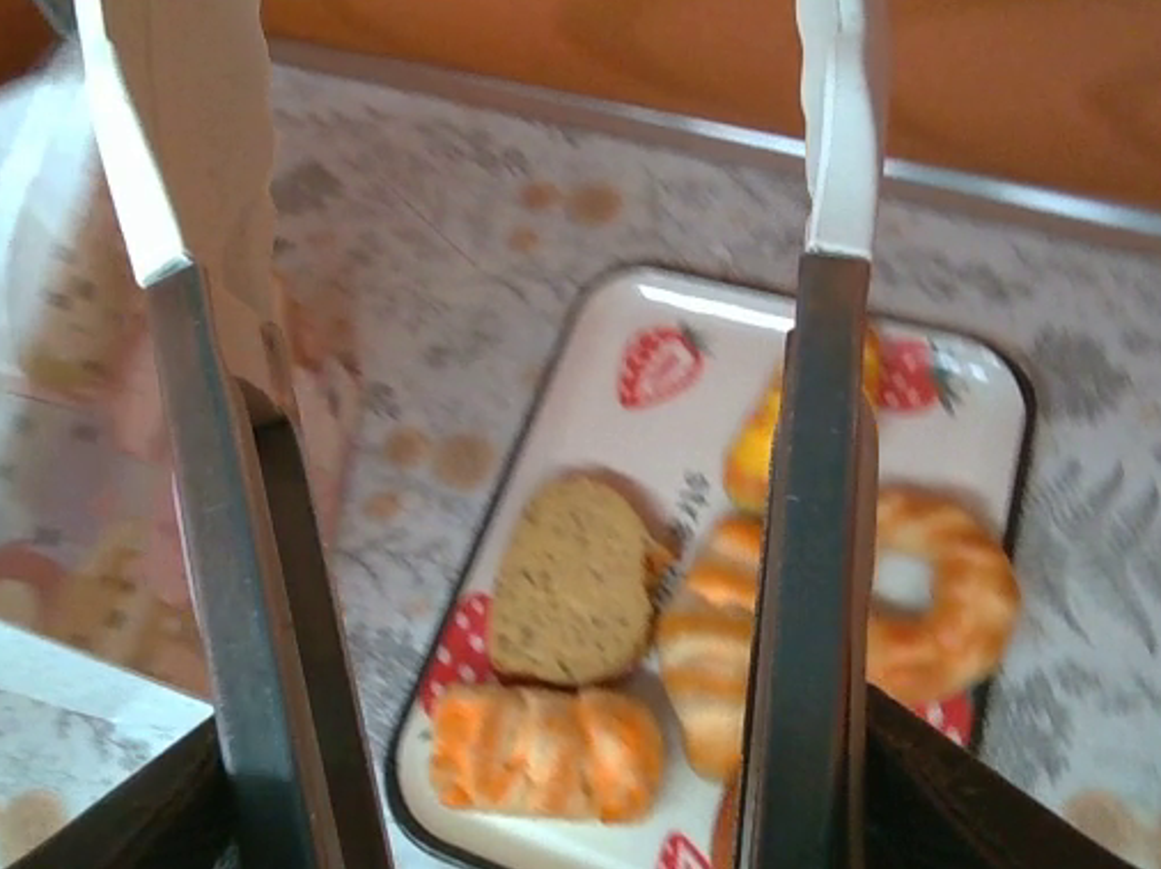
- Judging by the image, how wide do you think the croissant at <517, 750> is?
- 5.6 cm
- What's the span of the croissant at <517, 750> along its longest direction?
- 10.7 cm
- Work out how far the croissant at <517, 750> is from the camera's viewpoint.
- 41.0 cm
